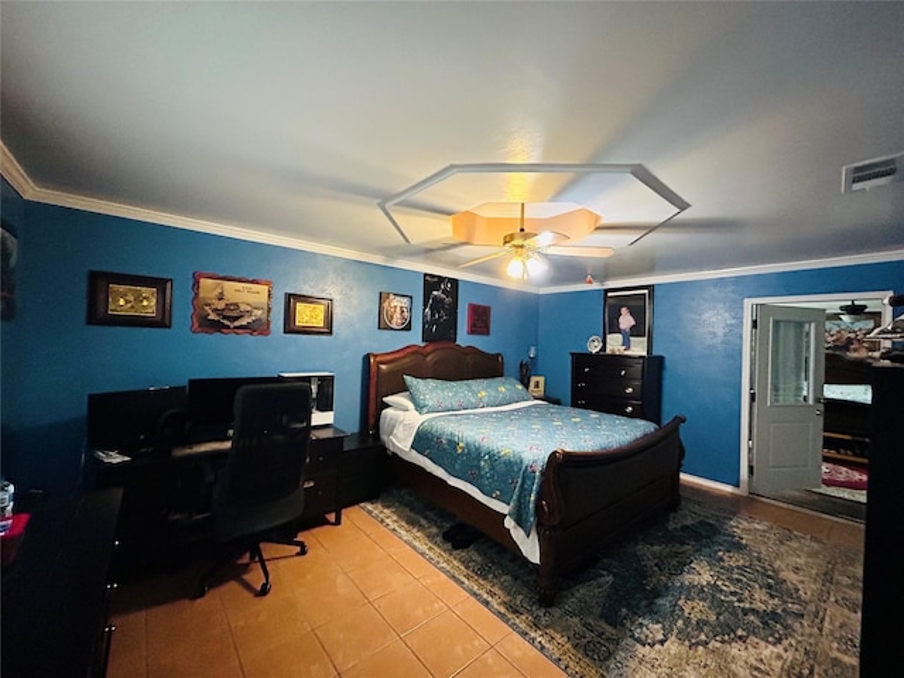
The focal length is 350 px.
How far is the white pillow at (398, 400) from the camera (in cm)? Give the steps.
Edge pixels: (382, 401), (412, 401)
Real span ≈ 30.6 cm
Span in the image = 412 - 382 = 30 px
Depth = focal length * real span / span in the image = 350 * 30.6 / 30 = 357.0 cm
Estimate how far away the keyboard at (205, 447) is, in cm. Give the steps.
Edge pixels: (171, 453), (231, 445)
Real span ≈ 40.9 cm
Span in the image = sqrt((231 - 171)^2 + (453 - 445)^2) = 61 px
Depth = focal length * real span / span in the image = 350 * 40.9 / 61 = 234.7 cm
